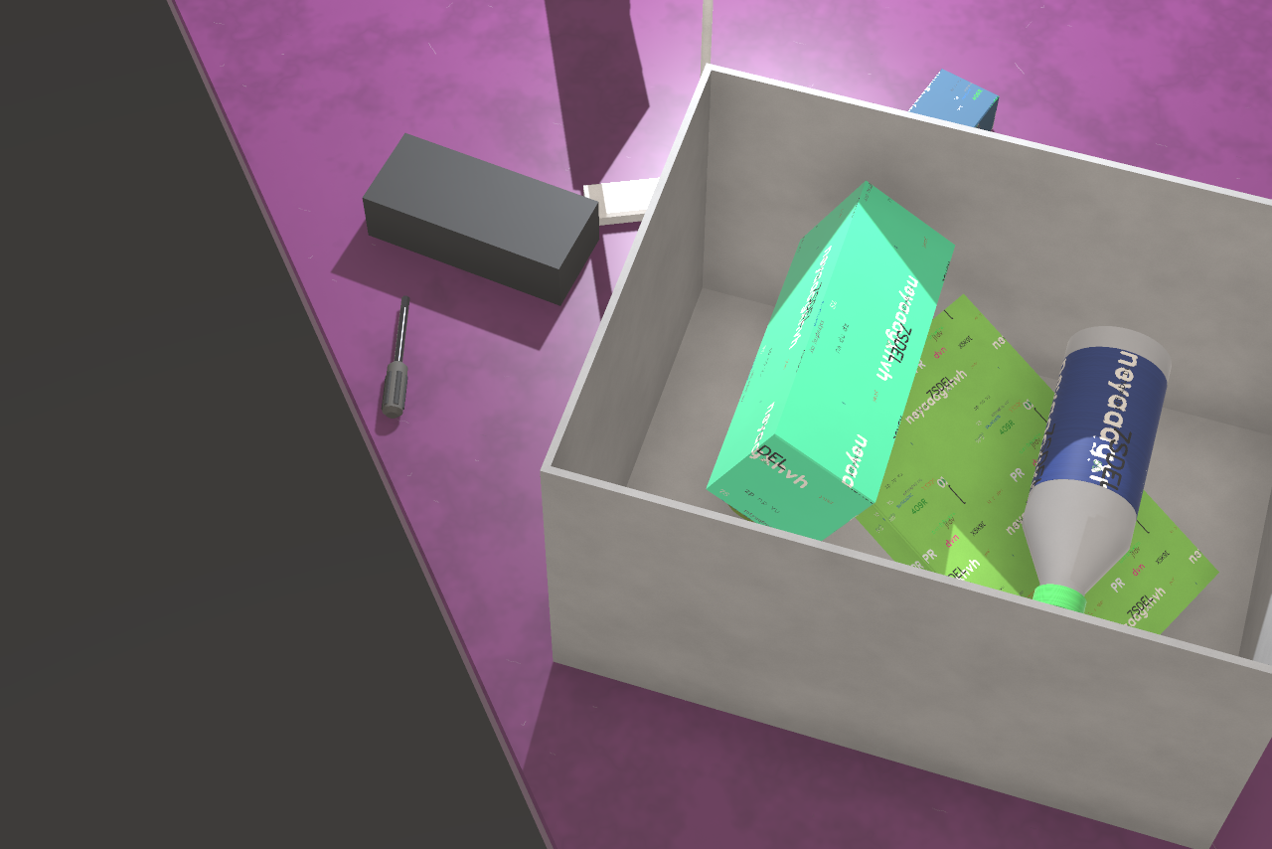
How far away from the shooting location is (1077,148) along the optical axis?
5.170 ft

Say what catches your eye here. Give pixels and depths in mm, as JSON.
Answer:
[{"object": "bottle", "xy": [1093, 460], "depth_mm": 1284}, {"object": "block", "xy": [482, 218], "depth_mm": 1490}]

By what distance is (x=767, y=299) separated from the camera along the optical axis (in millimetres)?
1493

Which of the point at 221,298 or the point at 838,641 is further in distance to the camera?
the point at 221,298

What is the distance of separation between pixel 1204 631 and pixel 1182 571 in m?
0.043

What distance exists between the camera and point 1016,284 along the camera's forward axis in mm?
1398

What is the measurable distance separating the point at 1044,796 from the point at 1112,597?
4.95 inches

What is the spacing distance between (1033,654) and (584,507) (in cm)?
24.8

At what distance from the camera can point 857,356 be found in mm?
1250

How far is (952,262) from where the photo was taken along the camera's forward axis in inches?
55.11

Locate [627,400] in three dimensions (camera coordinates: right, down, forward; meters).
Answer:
(-0.005, -0.015, 1.342)

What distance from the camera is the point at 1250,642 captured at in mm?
1313

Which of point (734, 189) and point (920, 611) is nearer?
point (920, 611)

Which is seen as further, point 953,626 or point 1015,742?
point 1015,742

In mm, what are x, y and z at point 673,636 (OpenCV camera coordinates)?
(21, 122, 1278)

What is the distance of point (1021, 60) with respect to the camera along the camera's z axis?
162.1cm

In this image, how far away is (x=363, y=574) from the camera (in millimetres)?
2194

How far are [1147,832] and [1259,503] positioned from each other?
0.799ft
